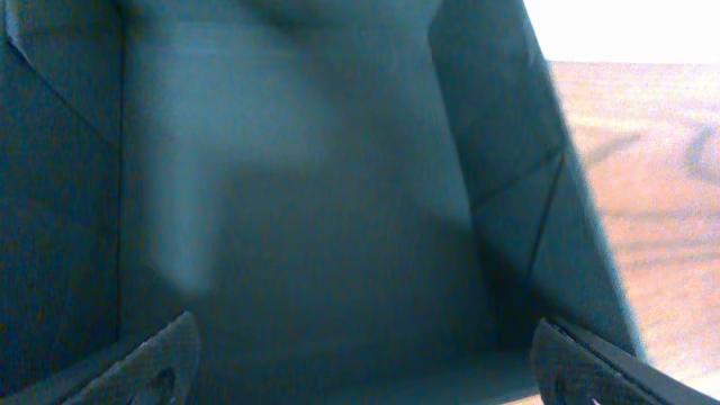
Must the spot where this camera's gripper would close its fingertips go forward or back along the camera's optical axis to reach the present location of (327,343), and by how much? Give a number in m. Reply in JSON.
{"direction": "forward", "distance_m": 0.074}

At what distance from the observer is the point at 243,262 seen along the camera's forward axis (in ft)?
0.563

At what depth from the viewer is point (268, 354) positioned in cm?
16.2

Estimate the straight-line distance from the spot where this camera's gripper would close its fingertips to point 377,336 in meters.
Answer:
0.086

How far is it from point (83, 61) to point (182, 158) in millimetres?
55

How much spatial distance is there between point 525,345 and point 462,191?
0.086m

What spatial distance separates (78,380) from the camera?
60 mm

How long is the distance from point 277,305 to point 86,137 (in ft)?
0.335

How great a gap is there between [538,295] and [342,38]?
0.585 feet

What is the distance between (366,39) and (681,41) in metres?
0.280

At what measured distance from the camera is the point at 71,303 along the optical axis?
116mm

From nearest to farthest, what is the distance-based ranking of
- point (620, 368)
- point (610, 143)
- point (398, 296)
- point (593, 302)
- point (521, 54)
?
1. point (620, 368)
2. point (593, 302)
3. point (521, 54)
4. point (398, 296)
5. point (610, 143)

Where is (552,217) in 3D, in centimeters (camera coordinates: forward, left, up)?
(14.7, -7.7, -0.6)

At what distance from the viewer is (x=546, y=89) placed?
14.6cm

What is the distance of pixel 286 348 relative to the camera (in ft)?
0.542

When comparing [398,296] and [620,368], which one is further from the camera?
[398,296]

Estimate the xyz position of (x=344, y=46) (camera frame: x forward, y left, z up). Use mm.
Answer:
(222, 11, 95)

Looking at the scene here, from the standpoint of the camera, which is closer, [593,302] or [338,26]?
[593,302]

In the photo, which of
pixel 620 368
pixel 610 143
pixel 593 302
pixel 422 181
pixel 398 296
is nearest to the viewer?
pixel 620 368

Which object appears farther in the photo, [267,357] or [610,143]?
[610,143]

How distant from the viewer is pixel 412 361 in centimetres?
17.5

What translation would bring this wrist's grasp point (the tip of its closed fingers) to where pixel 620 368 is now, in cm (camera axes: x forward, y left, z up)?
(-3.0, -4.7, 0.4)

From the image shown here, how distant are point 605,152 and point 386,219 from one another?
0.171 m

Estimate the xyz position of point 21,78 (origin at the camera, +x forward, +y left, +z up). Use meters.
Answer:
(0.101, 0.095, 0.035)

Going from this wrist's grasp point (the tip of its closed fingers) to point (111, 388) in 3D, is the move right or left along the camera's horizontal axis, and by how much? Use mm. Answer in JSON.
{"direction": "left", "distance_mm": 44}

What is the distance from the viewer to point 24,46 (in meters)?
0.104

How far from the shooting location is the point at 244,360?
0.524 ft
